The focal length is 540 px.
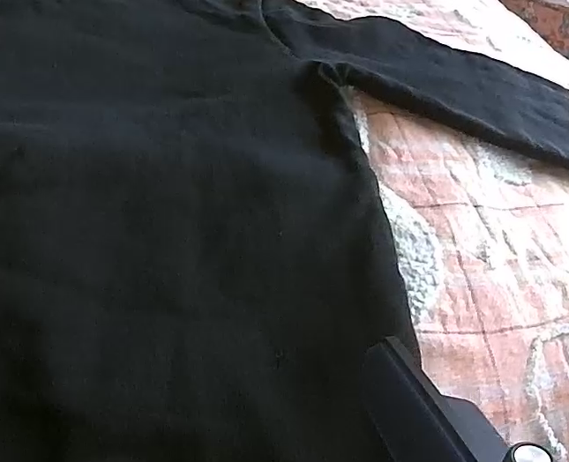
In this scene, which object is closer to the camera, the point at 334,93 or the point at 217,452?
the point at 217,452

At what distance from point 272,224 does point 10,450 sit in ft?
0.469

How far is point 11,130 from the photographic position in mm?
250

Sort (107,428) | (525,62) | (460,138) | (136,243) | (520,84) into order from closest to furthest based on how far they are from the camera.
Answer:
1. (107,428)
2. (136,243)
3. (460,138)
4. (520,84)
5. (525,62)

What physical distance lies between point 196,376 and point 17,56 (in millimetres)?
256

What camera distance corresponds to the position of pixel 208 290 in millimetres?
215

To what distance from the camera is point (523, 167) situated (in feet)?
1.069

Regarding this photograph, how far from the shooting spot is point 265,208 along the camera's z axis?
24.6 centimetres

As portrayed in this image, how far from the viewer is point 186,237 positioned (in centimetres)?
22.9

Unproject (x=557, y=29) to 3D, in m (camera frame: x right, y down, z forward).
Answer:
(0.778, -0.511, 1.276)

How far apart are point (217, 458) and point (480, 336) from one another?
12.5cm

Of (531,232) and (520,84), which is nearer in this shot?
(531,232)

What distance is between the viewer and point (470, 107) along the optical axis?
1.148 ft

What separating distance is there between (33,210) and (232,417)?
12.3cm

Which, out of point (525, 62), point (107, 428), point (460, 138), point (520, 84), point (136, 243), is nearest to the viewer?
point (107, 428)

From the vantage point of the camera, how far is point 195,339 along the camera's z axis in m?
0.201

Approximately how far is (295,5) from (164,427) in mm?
366

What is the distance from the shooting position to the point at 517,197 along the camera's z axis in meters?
0.302

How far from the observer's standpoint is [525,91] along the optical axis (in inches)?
15.35

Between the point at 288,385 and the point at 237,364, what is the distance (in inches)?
0.82

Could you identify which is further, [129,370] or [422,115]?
[422,115]

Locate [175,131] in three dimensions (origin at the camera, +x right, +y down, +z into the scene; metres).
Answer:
(-0.056, -0.052, 0.274)

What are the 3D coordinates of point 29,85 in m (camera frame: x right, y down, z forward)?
(-0.153, -0.089, 0.295)
